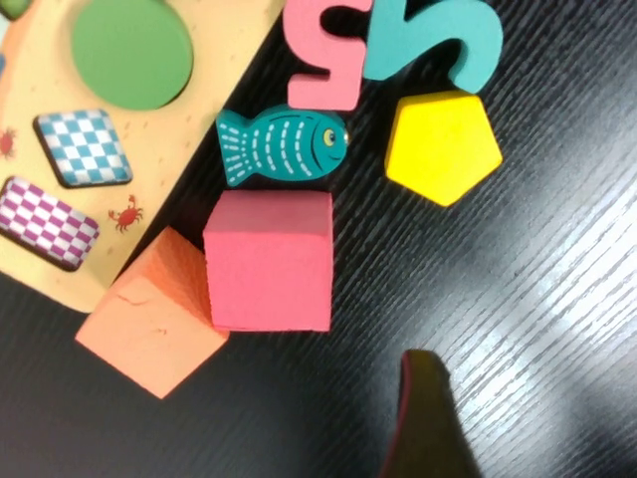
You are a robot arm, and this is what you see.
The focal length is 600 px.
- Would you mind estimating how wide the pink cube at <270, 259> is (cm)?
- The estimated width of the pink cube at <270, 259> is 3.7 cm.
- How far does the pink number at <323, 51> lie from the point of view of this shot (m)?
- The distance between the lens and the pink number at <323, 51> is 0.175 m.
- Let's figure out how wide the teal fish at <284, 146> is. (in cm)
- Measured across, the teal fish at <284, 146> comes to 2.3 cm.
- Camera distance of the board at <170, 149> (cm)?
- The depth of the board at <170, 149> is 19.5 cm.
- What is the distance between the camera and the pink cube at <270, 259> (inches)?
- The distance from the camera to the pink cube at <270, 259> is 7.0 in.
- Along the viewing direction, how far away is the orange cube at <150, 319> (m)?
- In this image, the depth of the orange cube at <150, 319> is roughly 0.189 m.
